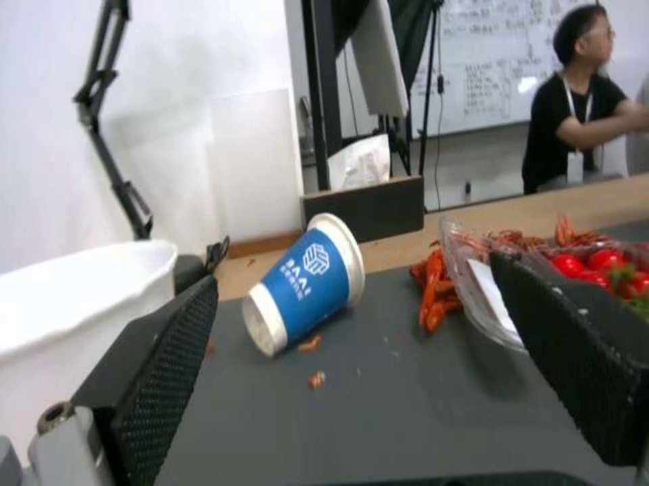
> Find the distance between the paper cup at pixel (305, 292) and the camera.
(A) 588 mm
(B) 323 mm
(B) 323 mm
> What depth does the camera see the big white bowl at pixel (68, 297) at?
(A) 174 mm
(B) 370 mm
(B) 370 mm
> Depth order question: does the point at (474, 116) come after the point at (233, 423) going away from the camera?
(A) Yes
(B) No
(A) Yes
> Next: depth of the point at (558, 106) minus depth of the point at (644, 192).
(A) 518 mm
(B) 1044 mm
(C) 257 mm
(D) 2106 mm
(B) 1044 mm
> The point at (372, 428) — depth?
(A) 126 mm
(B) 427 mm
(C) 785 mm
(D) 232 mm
(D) 232 mm
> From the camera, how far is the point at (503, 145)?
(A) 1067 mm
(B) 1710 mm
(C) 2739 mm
(C) 2739 mm
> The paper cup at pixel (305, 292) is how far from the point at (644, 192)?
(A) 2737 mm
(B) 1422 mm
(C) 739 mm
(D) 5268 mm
(C) 739 mm
